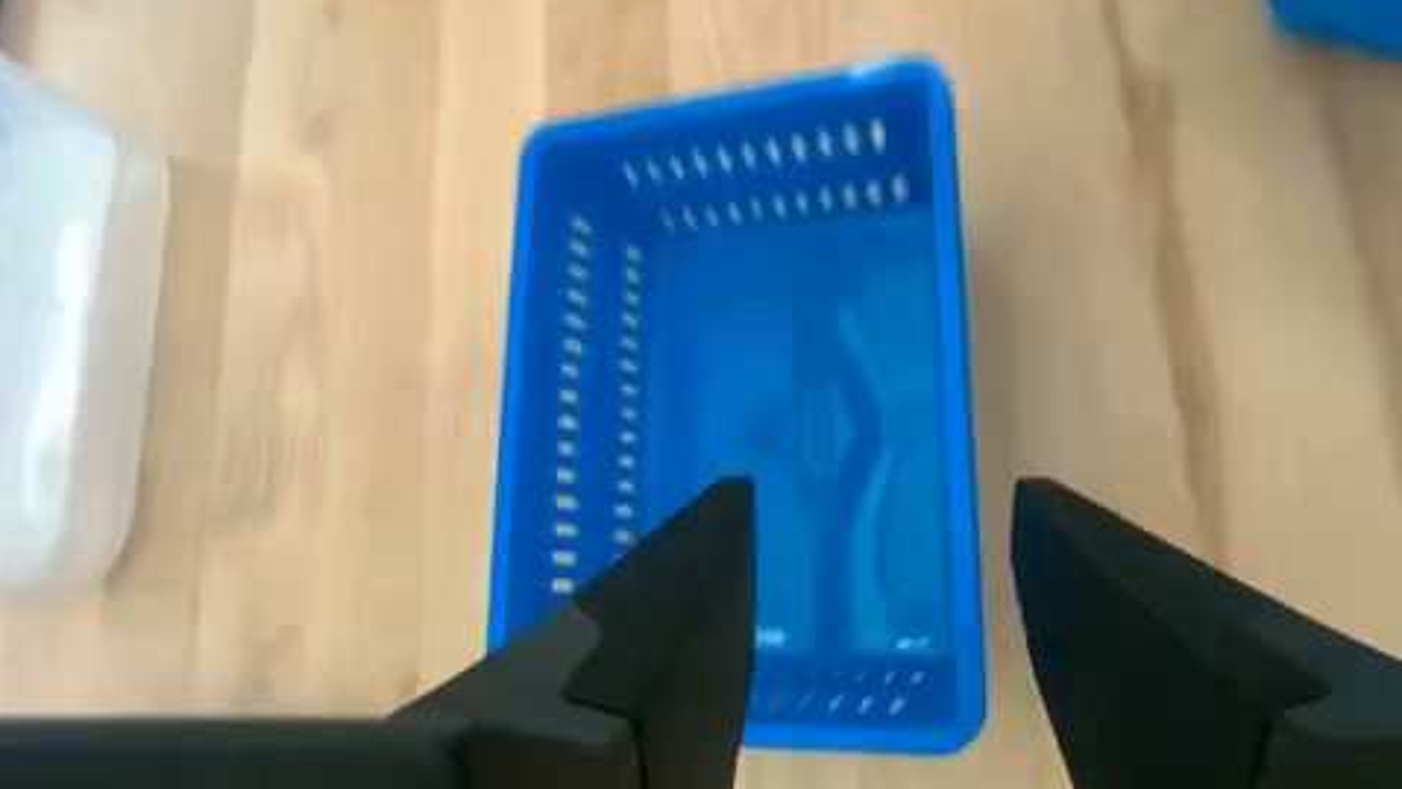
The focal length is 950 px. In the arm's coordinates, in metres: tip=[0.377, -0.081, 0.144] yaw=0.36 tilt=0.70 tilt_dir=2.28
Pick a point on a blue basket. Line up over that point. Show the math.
Blue basket: at (737, 241)
Where the gripper would land: (974, 583)
Gap right in the image: about -0.070 m
Gap up in the image: about 0.106 m
Image right, in the arm's axes = (cos(yaw), sin(yaw)) = (cos(0.36), sin(0.36)) = (0.936, 0.352)
Image up, in the arm's axes = (-sin(yaw), cos(yaw)) = (-0.352, 0.936)
Move = gap right * image right + gap up * image up = -0.070 * (0.936, 0.352) + 0.106 * (-0.352, 0.936) = (-0.103, 0.075) m
New position = tip + move = (0.377, -0.081) + (-0.103, 0.075) = (0.274, -0.006) m
Distance to move = sqrt((-0.103)^2 + 0.075^2) = 0.127 m
Already lined up (within 0.02 m)? 0.127 >= 0.02, so no
